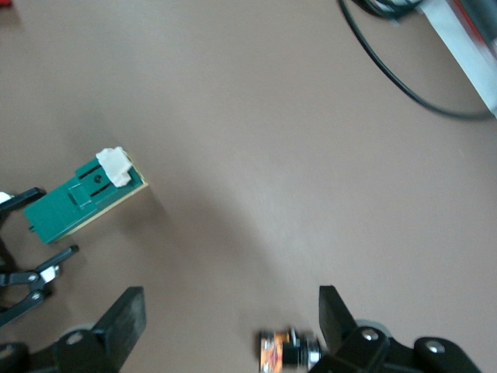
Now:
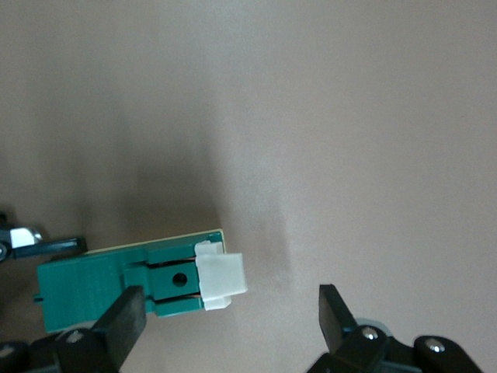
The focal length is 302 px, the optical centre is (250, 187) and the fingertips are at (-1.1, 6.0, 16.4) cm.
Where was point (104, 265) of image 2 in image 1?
[59, 194]
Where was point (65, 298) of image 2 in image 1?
[45, 220]
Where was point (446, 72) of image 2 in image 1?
out of view
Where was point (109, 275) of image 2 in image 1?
[63, 198]
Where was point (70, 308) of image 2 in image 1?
[50, 224]
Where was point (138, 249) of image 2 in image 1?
[74, 177]
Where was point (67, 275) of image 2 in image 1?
[41, 208]
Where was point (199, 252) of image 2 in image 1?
[99, 157]
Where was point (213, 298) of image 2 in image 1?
[115, 178]
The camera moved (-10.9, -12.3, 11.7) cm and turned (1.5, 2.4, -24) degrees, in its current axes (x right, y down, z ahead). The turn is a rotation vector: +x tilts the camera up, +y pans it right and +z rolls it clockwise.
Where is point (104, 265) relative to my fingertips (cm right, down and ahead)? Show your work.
In image 1: (59, 194)
Lens distortion: small
Without the rotation = (59, 194) rotated by (-1.5, -2.4, 24) degrees = (54, 119)
Disparity in y = 119 − 265 = -146 px
Pixels from centre = 119 − 187 = -68 px
Depth = (focal length × move down − pixels from centre × move ahead) / disparity = (302 × (-12.3) − (-68) × 11.7) / (-146) = (-3714.6 − (-795.6)) / (-146) = -2919 / (-146) = 20.0 cm
Right of the camera = (x − centre x) × depth / focal length = (104 − 250) × 20.0 / 302 = -9.7 cm
Down from the camera = (y − centre y) × depth / focal length = (265 − 187) × 20.0 / 302 = 5.2 cm
Offset = (right, down, depth) − fingertips = (-9.7, 5.2, 20.0) − (-1.1, 6.0, 16.4) = (-8.6, -0.8, 3.6) cm
Would closing now pinch that exact spot? no
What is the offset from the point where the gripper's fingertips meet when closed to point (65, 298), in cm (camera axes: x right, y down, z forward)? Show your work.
In image 1: (45, 220)
Lens distortion: small
Without the rotation = (45, 220) rotated by (-1.5, -2.4, 24) degrees = (29, 137)
Disparity in y = 137 − 298 = -161 px
Pixels from centre = 137 − 187 = -50 px
Depth = (focal length × move down − pixels from centre × move ahead) / disparity = (302 × (-12.3) − (-50) × 11.7) / (-161) = (-3714.6 − (-585)) / (-161) = -3129.6 / (-161) = 19.4 cm
Right of the camera ≈ -12.1 cm
Down from the camera ≈ 7.2 cm
Offset = (right, down, depth) − fingertips = (-12.1, 7.2, 19.4) − (-1.1, 6.0, 16.4) = (-11.0, 1.2, 3.0) cm
Would closing now pinch that exact spot? no
